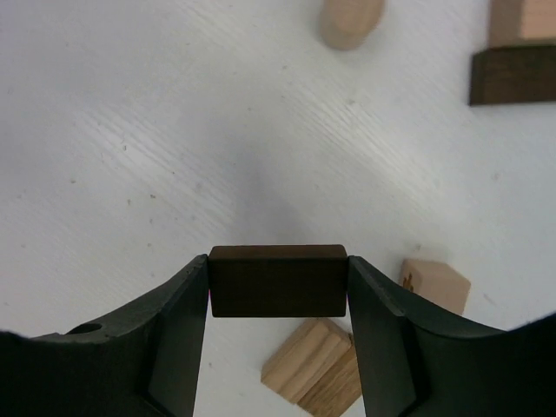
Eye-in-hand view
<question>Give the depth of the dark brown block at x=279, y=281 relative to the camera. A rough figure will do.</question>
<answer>0.14 m</answer>
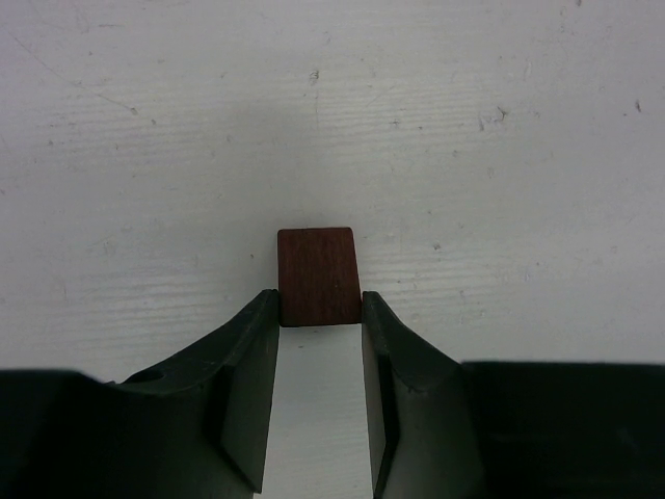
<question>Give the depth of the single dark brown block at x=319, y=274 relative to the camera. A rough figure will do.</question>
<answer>0.15 m</answer>
